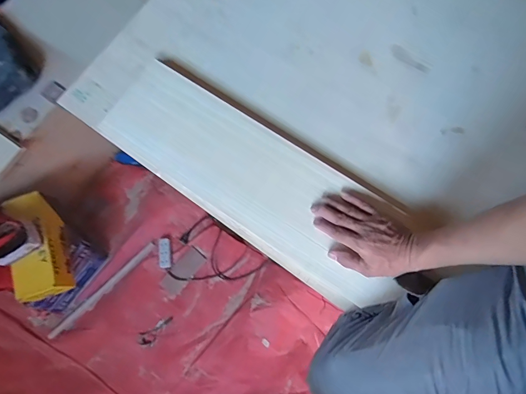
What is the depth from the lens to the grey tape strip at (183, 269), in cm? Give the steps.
Edge pixels: (199, 250), (165, 291)
Actual span across the view ≈ 20.7 cm
Span in pixels = √((199 − 165)² + (291 − 250)²) = 53 px
Focal length ≈ 370 px
Distance from the camera = focal length × actual span ÷ span in pixels = 370 × 20.7 ÷ 53 = 144.5 cm
